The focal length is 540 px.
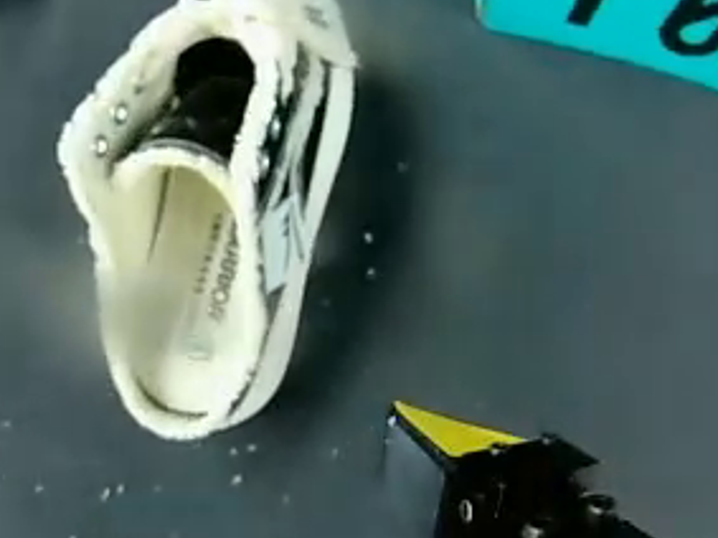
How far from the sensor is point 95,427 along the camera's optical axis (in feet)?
0.852

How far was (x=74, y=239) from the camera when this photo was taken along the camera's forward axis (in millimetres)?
275

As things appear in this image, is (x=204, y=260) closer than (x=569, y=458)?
No

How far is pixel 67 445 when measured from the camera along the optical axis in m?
0.257

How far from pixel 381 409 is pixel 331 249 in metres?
0.086

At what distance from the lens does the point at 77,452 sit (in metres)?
0.257

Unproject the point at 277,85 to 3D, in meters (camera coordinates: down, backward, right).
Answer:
(-0.071, -0.197, -0.029)

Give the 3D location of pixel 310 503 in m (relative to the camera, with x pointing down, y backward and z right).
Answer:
(0.120, -0.258, -0.018)

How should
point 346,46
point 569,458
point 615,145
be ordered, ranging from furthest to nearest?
point 615,145, point 346,46, point 569,458

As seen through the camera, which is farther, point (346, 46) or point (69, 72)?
point (69, 72)

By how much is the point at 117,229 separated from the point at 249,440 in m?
0.127

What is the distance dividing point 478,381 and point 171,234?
170 mm

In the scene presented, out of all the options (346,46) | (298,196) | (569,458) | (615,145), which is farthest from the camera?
(615,145)

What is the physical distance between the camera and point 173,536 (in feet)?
0.830

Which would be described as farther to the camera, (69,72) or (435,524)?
(69,72)

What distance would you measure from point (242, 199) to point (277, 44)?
7.7 centimetres

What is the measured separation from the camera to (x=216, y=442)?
26.1 centimetres

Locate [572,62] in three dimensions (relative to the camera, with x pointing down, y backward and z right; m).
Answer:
(-0.118, -0.296, 0.139)

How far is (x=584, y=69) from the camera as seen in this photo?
0.970 feet

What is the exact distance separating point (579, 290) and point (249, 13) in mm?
216

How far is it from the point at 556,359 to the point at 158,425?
201 mm

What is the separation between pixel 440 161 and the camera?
0.936ft

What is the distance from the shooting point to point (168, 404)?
23.2cm
